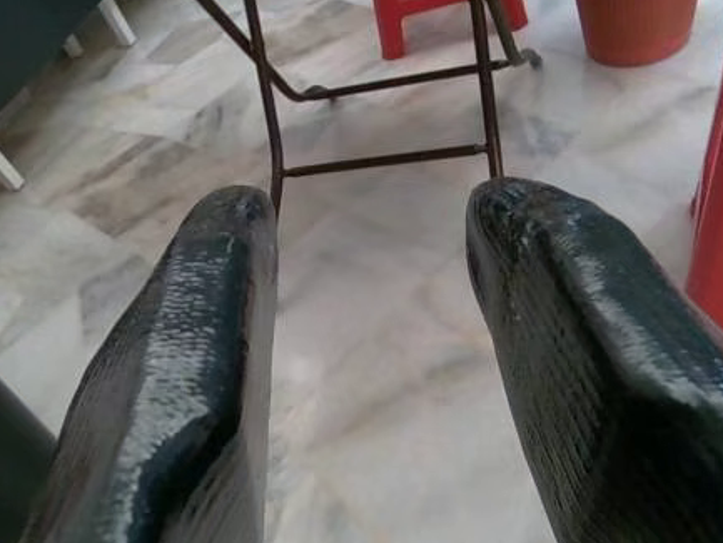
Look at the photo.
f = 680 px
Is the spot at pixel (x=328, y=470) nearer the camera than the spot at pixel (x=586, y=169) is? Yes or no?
yes
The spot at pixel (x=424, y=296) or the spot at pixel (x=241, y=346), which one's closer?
the spot at pixel (x=241, y=346)
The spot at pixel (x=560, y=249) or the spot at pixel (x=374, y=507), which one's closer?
the spot at pixel (x=560, y=249)
